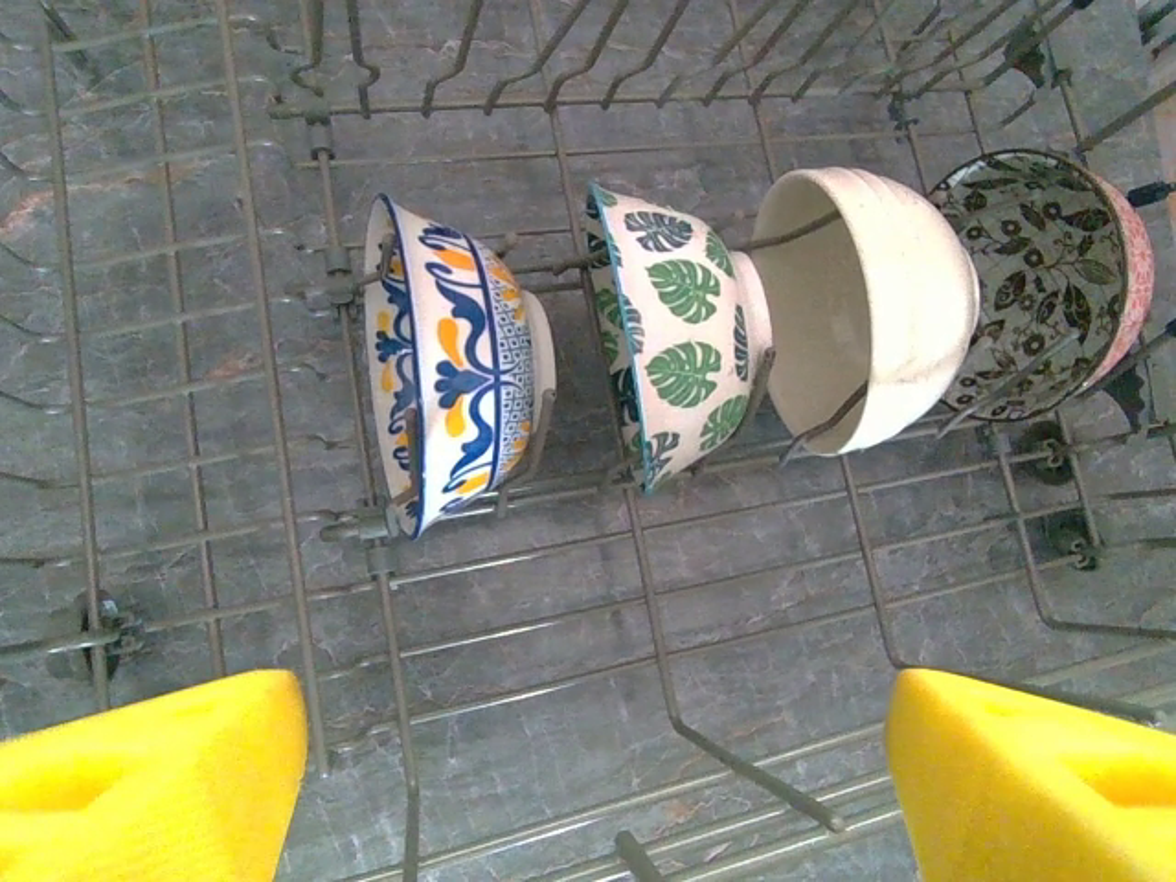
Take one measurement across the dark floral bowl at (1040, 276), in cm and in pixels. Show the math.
Actual size: about 11.0 cm
Opposite edges: (1038, 148), (1048, 413)
Size in the image = sqrt((1048 - 1038)^2 + (413 - 148)^2) = 265 px
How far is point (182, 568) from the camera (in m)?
0.303
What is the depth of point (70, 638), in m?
0.273
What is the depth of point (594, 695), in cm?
32.9
